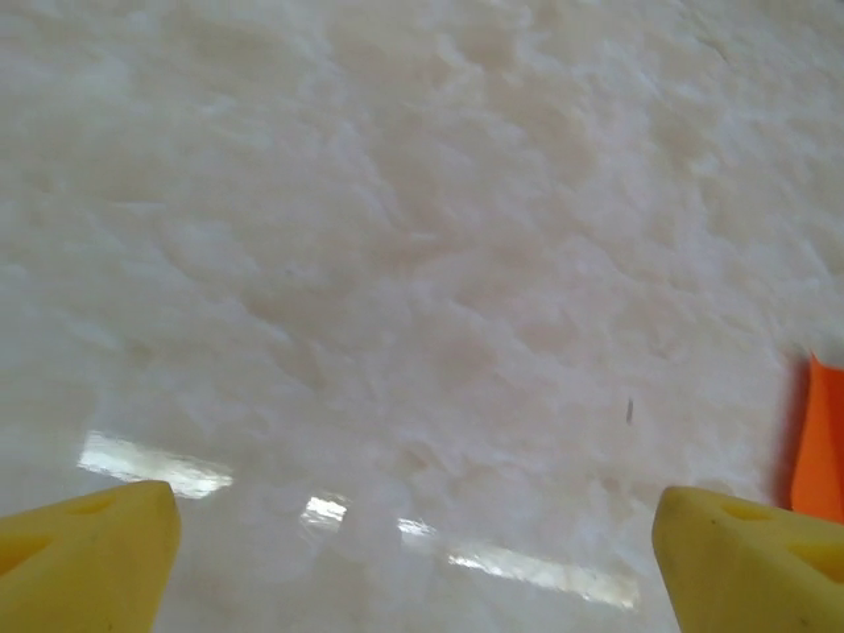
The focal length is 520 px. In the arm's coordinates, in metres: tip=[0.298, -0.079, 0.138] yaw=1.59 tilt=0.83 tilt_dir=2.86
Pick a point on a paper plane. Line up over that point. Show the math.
Paper plane: pixel (820, 442)
Going straight down, the gripper lands at: (320, 501)
Error right in the image: about 0.265 m
Error up in the image: about 0.030 m
Image right, in the arm's axes = (cos(yaw), sin(yaw)) = (cos(1.59), sin(1.59)) = (-0.019, 1.000)
Image up, in the arm's axes = (-sin(yaw), cos(yaw)) = (-1.000, -0.019)
Move = error right * image right + error up * image up = 0.265 * (-0.019, 1.000) + 0.030 * (-1.000, -0.019) = (-0.035, 0.264) m
Goal = tip + move = (0.298, -0.079) + (-0.035, 0.264) = (0.263, 0.185) m
Distance to move = sqrt((-0.035)^2 + 0.264^2) = 0.266 m
Lined up to begin with (within 0.02 m)? 0.266 >= 0.02, so no
